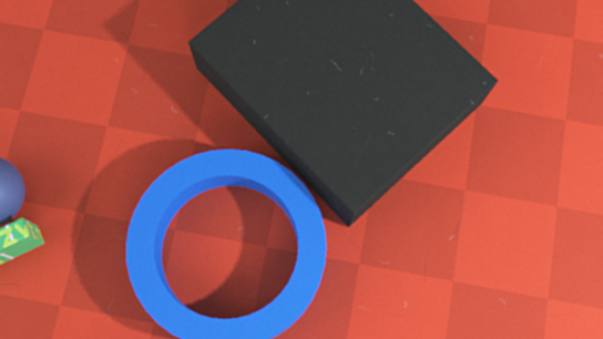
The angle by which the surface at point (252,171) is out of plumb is 90°.
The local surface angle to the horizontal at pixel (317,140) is 0°.
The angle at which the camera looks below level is 76°.
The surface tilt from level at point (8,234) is 0°.
